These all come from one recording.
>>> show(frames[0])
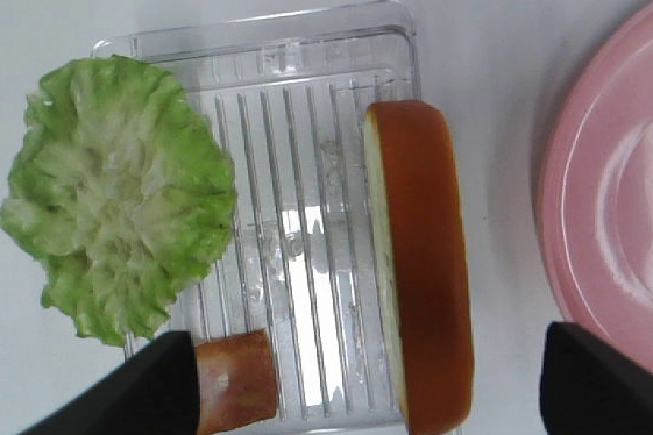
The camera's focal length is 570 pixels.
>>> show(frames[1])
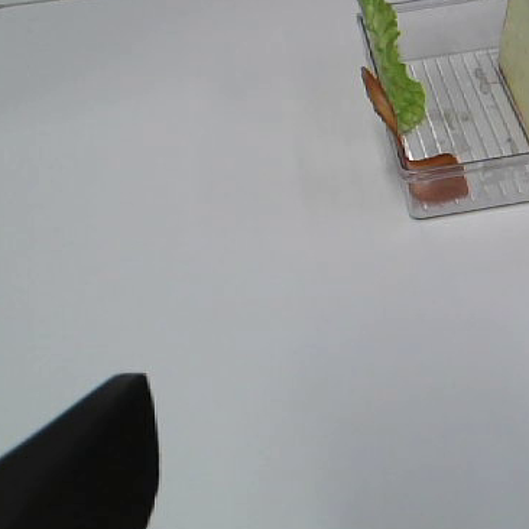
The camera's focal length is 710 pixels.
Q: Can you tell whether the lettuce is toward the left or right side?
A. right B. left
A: A
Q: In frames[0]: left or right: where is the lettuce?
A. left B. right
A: A
